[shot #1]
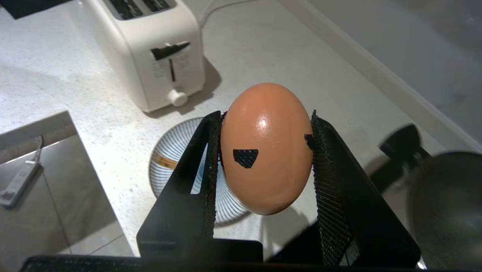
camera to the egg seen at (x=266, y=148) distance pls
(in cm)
9.3 cm

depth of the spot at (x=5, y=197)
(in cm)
105.6 cm

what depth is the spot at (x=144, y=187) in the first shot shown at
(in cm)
39.1 cm

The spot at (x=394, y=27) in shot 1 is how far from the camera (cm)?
50.4 cm

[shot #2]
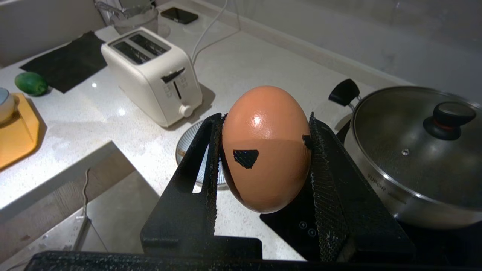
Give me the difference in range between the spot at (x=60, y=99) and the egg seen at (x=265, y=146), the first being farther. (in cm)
61.1 cm

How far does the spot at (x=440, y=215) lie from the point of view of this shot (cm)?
33.1 cm

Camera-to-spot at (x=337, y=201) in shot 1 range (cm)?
7.8 cm

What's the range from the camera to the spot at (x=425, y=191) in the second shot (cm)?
32.7 cm

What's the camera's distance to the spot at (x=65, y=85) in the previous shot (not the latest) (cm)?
46.5 cm

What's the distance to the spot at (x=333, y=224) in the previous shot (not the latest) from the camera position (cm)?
8.0 cm

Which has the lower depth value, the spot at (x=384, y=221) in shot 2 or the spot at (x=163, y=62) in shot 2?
the spot at (x=384, y=221) in shot 2

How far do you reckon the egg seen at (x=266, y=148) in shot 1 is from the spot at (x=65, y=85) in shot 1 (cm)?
51.2 cm

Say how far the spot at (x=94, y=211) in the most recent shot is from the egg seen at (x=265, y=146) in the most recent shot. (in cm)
155.2 cm

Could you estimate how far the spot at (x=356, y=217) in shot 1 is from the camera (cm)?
7.0 cm

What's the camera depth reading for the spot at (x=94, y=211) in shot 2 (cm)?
133.4 cm

